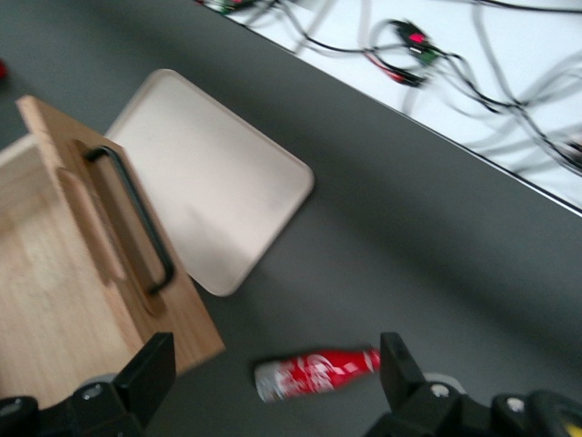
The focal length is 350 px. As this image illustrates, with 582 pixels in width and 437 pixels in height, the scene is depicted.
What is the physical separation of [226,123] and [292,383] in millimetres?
445

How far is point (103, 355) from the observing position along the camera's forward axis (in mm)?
342

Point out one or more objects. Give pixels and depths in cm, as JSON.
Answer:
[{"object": "handle", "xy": [143, 212], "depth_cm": 31.8}]

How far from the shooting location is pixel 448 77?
1.899 feet

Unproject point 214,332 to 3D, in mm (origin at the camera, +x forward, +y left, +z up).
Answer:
(341, 79, -111)

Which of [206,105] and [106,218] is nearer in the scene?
[106,218]

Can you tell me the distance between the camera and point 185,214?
2.023ft

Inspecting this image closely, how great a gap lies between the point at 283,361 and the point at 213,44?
1.895ft

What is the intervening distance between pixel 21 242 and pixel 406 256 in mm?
505

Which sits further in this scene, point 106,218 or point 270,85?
point 270,85

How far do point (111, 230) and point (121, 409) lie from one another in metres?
0.231

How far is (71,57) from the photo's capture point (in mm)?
699

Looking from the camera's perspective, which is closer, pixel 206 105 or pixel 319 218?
pixel 319 218

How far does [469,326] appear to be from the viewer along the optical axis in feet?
1.713

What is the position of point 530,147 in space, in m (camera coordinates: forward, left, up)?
(0.544, -0.369, 0.111)

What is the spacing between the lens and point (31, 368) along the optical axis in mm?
357

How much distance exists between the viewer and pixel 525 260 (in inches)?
20.54

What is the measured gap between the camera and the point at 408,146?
22.52 inches
